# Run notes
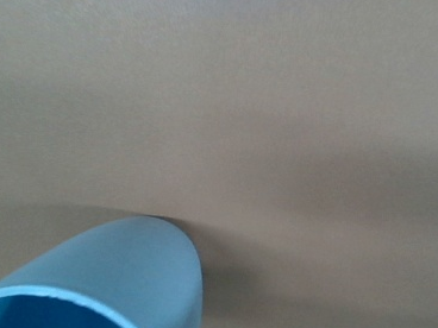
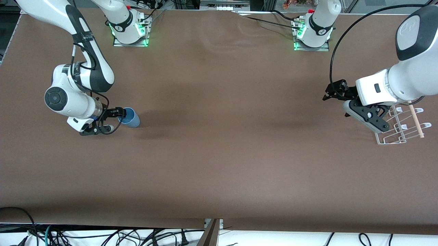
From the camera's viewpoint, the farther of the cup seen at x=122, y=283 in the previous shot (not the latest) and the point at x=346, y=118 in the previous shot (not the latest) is the point at x=346, y=118 in the previous shot (not the latest).
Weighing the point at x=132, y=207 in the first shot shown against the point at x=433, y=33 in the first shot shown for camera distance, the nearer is the point at x=433, y=33 in the first shot shown.
